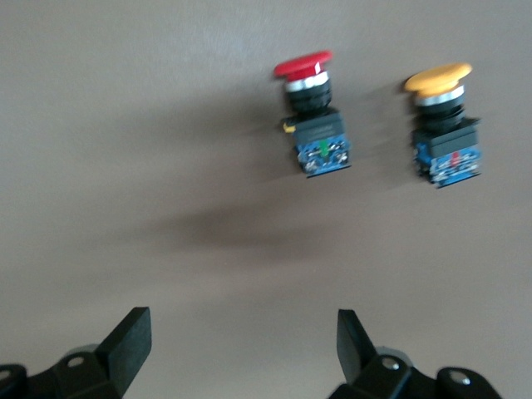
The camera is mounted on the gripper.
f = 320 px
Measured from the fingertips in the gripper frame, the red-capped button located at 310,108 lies 0.039 metres right, 0.114 metres up and 0.062 metres forward.
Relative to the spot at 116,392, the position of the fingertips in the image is higher.
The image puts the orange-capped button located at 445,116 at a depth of 0.221 metres.
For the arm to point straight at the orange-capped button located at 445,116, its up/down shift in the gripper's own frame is 0.111 metres up.
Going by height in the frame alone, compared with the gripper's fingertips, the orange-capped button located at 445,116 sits higher.
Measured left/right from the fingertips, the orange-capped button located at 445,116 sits 0.135 metres right.
